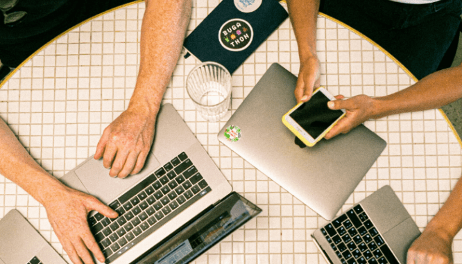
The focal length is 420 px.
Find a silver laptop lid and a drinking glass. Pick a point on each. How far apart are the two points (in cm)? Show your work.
Silver laptop lid: pixel (291, 161), depth ≈ 86.8 cm
Drinking glass: pixel (210, 90), depth ≈ 90.8 cm
Offset in the image plane ≈ 22.9 cm
Depth offset = 90.8 − 86.8 = 4.0 cm
Distance = √(offset in the image plane² + depth offset²) = √(22.9² + 4.0²) = 23.2 cm
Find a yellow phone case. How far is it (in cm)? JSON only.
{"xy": [299, 134], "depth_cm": 83.5}
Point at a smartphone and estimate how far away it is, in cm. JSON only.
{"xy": [313, 118], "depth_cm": 84.1}
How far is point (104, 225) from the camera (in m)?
0.864
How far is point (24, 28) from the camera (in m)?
1.059
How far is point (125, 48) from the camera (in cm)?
94.0
